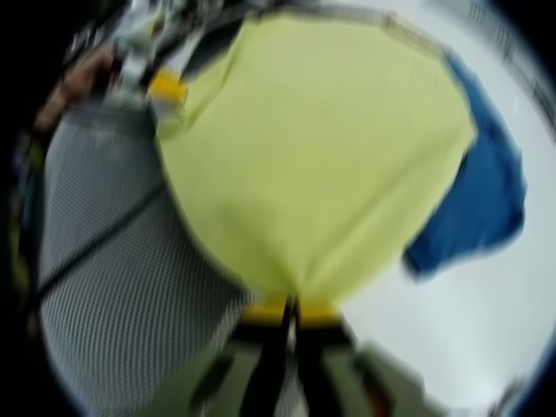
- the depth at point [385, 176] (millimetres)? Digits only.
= 113
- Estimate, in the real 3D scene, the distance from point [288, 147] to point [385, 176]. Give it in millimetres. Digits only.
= 73
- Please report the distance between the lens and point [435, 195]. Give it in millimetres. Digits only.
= 100
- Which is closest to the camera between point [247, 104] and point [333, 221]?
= point [333, 221]
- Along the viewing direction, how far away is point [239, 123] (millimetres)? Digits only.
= 142
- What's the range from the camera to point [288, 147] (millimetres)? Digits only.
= 128
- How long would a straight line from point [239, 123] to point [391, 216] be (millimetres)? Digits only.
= 142
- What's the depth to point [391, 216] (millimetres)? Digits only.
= 107
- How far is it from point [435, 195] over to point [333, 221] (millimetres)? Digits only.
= 81
